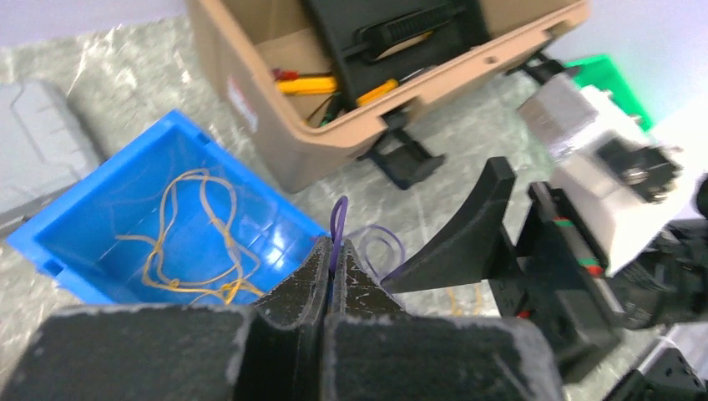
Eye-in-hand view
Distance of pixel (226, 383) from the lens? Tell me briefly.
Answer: I'd estimate 3.1 centimeters.
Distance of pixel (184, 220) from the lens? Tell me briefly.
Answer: I'd estimate 38.4 centimeters.
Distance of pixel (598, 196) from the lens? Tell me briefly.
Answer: I'd estimate 15.1 centimeters.
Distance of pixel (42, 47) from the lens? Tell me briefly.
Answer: I'd estimate 40.2 centimeters.
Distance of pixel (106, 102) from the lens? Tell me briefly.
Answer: I'd estimate 40.4 centimeters.
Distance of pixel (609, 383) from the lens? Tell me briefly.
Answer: I'd estimate 48.5 centimeters.
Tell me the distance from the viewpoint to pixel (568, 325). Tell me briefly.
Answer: It's about 14.0 centimeters away.
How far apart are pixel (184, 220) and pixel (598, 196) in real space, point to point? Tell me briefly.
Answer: Around 36.8 centimeters.
